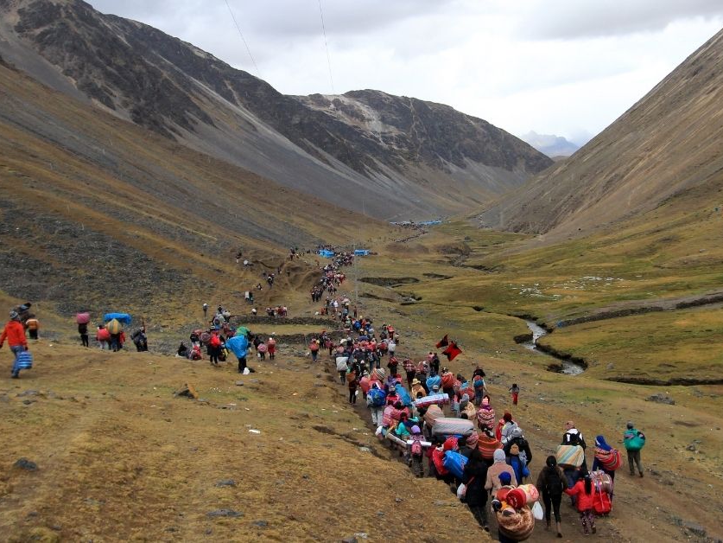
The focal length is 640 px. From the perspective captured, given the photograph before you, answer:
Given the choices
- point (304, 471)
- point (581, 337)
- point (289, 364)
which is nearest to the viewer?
point (304, 471)

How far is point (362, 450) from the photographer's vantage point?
68.0ft

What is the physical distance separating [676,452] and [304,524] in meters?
24.6

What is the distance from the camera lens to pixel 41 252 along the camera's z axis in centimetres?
5651

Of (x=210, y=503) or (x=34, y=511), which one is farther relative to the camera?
(x=210, y=503)

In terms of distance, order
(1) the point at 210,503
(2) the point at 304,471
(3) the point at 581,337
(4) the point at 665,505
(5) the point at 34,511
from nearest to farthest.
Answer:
(5) the point at 34,511 < (1) the point at 210,503 < (2) the point at 304,471 < (4) the point at 665,505 < (3) the point at 581,337

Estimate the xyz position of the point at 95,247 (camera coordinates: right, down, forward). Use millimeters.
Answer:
(-25163, -2242, 61208)

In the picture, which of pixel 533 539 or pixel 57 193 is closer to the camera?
pixel 533 539

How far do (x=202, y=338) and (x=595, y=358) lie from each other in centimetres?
3456

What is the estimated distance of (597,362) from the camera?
5480 cm

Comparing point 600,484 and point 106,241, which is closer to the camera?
point 600,484

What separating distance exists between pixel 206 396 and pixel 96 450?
992 cm

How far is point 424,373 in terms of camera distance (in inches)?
1254

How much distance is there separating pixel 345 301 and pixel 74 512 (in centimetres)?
5413

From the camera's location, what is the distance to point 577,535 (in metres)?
16.5

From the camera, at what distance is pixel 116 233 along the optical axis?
66240mm

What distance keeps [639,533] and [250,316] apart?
41.5 meters

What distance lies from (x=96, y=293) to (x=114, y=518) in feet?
147

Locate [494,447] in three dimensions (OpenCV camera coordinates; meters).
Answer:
(3.52, 4.65, 16.85)

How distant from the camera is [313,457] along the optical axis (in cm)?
1822

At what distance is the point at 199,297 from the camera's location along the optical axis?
5974 cm

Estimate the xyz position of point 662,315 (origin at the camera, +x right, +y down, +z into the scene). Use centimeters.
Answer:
(3121, 453, 6579)

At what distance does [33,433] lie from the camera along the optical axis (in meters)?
15.5
